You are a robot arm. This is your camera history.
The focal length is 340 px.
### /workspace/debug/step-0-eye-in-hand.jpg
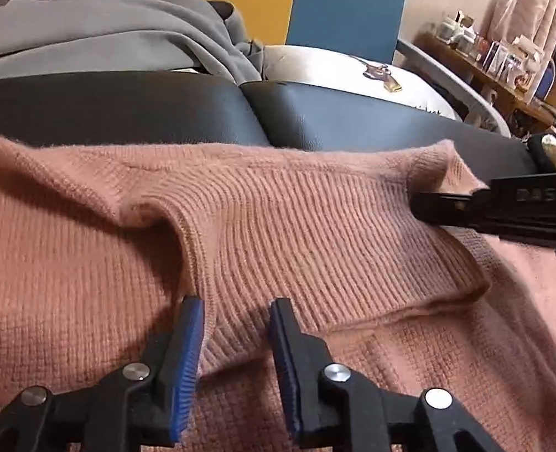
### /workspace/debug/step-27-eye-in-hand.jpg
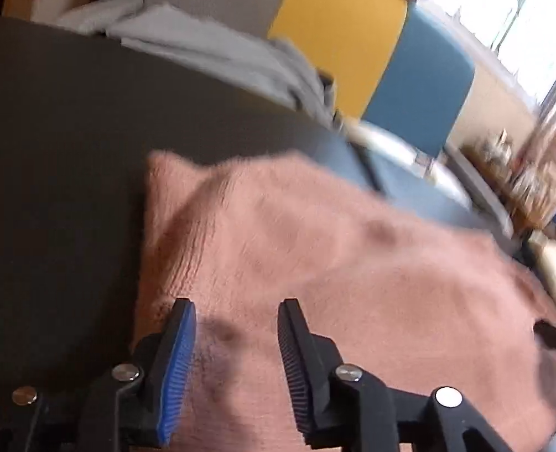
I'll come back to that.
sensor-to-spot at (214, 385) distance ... 12 cm
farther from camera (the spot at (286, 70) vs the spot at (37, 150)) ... the spot at (286, 70)
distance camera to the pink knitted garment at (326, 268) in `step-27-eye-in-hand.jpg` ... 20 cm
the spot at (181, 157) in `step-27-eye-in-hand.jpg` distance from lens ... 27 cm
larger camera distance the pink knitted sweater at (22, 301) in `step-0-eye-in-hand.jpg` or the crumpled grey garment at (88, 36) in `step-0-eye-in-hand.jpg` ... the crumpled grey garment
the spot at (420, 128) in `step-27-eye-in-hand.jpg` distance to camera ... 111 cm
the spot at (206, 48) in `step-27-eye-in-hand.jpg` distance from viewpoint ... 67 cm
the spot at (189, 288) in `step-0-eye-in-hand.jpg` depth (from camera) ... 13 cm
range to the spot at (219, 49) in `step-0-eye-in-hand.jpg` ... 57 cm
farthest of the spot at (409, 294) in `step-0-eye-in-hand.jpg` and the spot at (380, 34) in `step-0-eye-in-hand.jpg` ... the spot at (380, 34) in `step-0-eye-in-hand.jpg`
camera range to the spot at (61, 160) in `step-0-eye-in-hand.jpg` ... 14 cm
